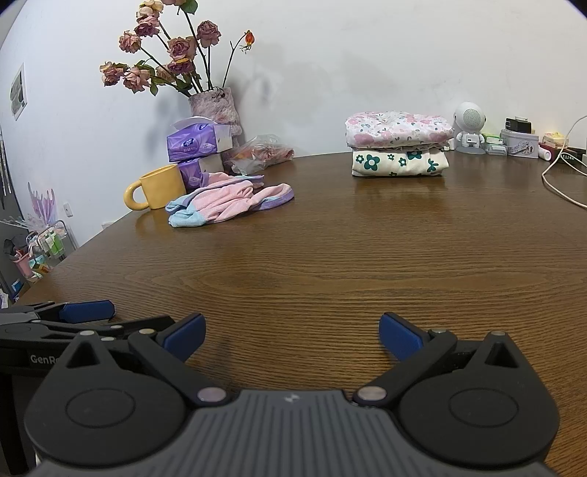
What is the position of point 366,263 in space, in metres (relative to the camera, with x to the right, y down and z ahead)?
(0.065, 0.014, 0.234)

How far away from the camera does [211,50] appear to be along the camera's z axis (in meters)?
0.656

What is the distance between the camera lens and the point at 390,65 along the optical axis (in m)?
0.562

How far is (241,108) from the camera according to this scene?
735 mm

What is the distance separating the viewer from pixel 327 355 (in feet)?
0.510

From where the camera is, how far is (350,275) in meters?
0.222

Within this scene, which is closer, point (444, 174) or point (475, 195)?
point (475, 195)

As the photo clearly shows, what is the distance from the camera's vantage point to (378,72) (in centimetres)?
58.3

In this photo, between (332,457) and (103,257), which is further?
(103,257)

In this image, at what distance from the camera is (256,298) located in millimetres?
217

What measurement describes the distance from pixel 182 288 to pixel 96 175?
4.010ft

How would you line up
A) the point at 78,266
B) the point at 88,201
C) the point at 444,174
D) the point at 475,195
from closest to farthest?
1. the point at 475,195
2. the point at 78,266
3. the point at 444,174
4. the point at 88,201

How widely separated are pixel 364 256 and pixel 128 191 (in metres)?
0.513

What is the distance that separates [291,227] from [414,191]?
194 millimetres

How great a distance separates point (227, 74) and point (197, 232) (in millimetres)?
588

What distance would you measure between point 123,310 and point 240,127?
2.087ft

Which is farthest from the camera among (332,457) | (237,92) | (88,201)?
(88,201)

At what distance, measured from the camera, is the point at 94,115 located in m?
0.893

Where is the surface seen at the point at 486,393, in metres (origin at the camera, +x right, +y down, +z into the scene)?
(0.043, 0.033, 0.043)

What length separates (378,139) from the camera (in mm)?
401

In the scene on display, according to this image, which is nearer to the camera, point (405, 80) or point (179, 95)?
point (405, 80)

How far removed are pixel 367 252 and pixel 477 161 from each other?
44.5cm

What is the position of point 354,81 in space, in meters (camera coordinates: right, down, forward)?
(0.164, -0.436, 0.614)
